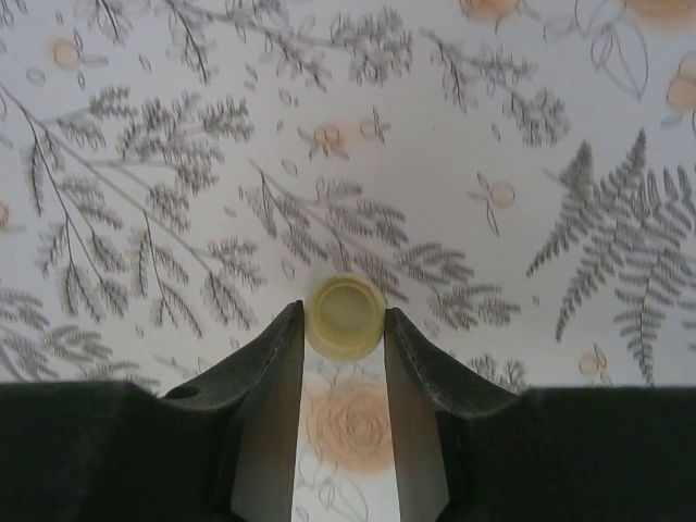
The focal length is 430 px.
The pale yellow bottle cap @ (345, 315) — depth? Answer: roughly 0.154m
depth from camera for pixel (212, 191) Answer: roughly 0.155m
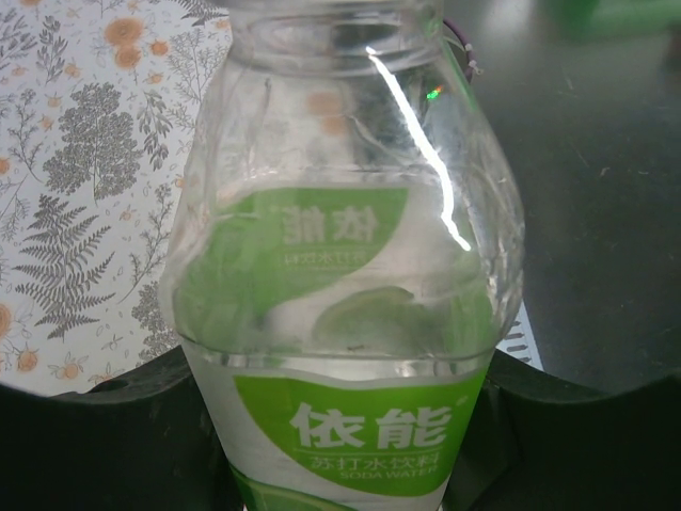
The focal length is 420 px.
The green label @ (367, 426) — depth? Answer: roughly 0.069m
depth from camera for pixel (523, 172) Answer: roughly 0.437m
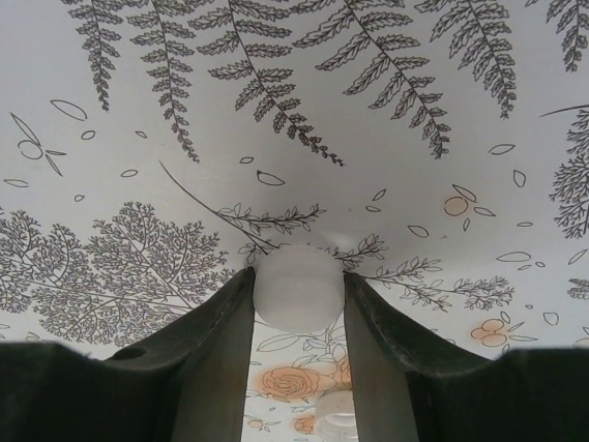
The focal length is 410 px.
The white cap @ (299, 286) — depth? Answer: roughly 0.134m
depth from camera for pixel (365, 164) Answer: roughly 0.120m
